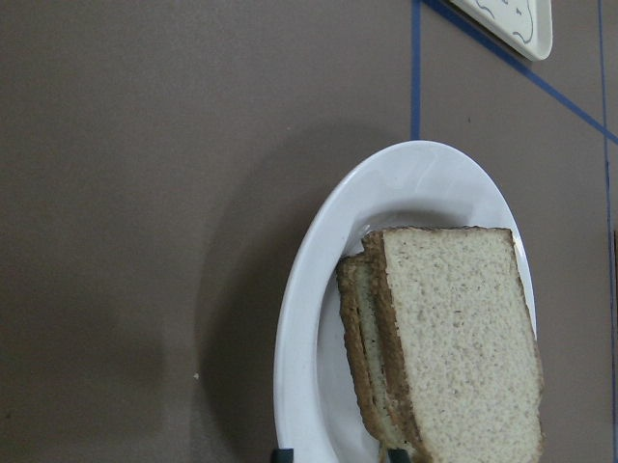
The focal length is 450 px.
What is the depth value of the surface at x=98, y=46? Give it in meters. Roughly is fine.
0.17 m

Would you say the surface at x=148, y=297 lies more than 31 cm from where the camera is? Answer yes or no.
No

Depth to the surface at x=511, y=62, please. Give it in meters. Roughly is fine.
0.40 m

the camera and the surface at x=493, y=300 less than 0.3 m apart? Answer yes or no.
Yes

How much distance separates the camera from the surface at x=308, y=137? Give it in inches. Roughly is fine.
9 in

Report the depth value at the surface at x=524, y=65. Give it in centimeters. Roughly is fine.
41 cm

